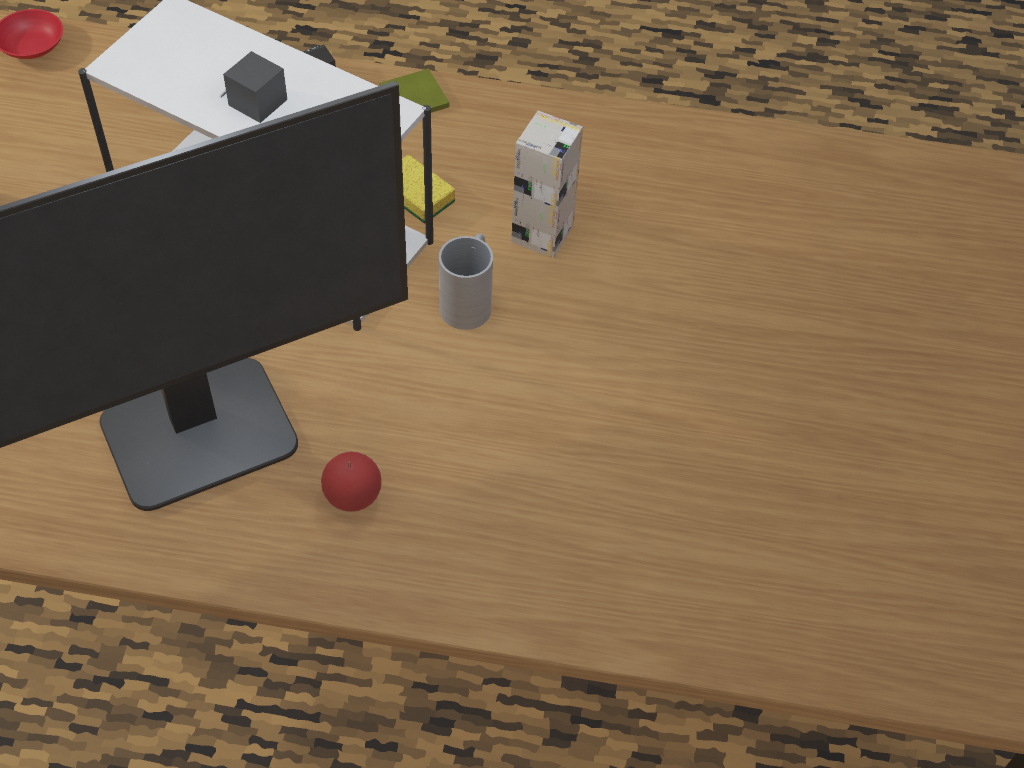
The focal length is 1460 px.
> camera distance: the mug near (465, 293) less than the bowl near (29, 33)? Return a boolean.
True
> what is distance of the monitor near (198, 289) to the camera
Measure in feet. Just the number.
5.4
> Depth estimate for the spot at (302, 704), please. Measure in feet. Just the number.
7.7
